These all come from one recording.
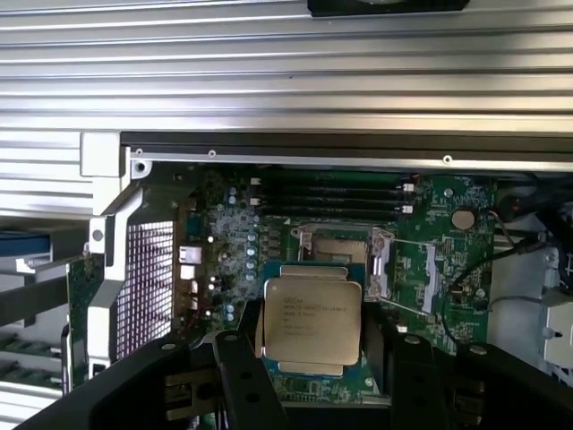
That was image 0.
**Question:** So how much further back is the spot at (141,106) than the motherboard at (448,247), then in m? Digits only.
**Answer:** 0.072

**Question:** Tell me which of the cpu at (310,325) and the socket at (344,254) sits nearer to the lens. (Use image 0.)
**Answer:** cpu

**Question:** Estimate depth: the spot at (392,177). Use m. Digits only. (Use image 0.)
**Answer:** 0.344

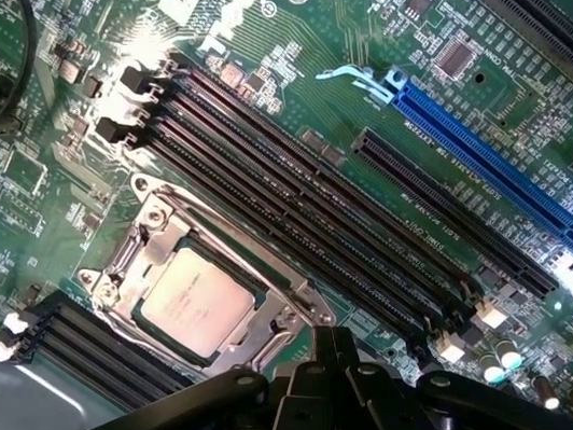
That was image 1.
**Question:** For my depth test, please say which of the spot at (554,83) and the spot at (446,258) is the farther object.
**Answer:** spot at (446,258)

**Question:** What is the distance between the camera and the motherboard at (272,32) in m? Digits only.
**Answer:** 0.148

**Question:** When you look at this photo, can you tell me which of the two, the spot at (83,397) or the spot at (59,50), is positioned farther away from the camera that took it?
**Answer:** spot at (83,397)

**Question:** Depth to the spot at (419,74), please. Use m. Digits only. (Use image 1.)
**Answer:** 0.144

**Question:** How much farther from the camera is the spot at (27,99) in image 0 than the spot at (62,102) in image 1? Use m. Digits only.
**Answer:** 0.269

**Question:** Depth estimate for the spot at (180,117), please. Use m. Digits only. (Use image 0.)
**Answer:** 0.405

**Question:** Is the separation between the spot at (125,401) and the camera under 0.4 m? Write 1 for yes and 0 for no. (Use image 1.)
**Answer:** 1

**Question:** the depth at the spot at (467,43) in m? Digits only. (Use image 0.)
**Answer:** 0.351

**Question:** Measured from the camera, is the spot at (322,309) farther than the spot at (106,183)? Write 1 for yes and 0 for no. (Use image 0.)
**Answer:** 0

